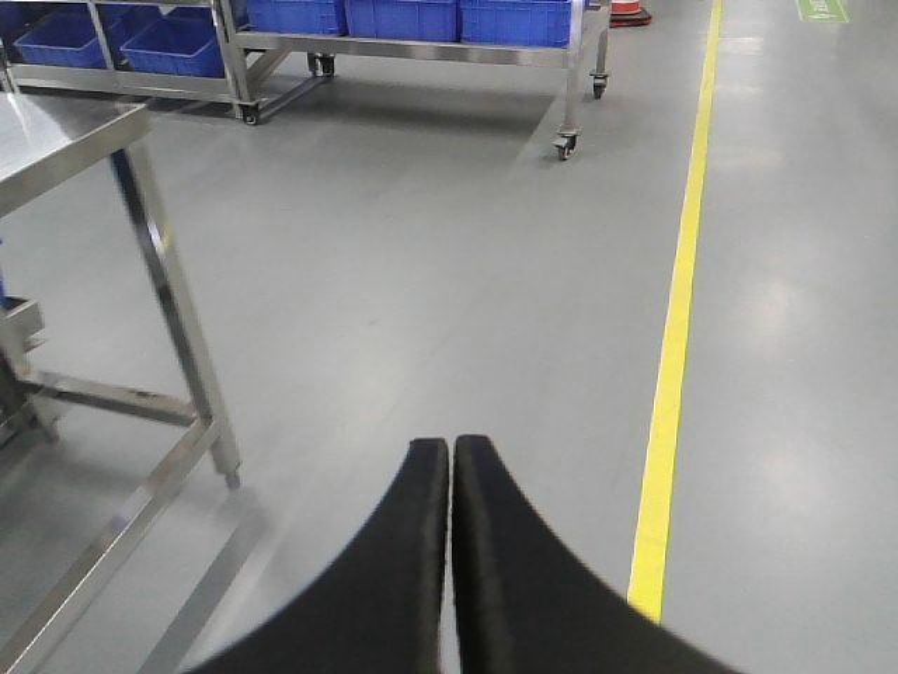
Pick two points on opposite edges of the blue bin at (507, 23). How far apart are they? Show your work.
Actual span ≈ 41.6 cm
Opposite edges: (462, 23), (570, 23)
Span in the image = 570 - 462 = 108 px
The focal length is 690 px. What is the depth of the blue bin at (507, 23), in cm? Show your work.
Distance from the camera = focal length * actual span / span in the image = 690 * 41.6 / 108 = 265.8 cm
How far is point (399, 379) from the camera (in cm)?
167.4
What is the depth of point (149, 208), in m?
1.053
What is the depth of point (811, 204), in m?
2.349
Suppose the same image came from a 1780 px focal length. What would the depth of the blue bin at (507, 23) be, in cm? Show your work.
Distance from the camera = focal length * actual span / span in the image = 1780 * 41.6 / 108 = 685.6 cm
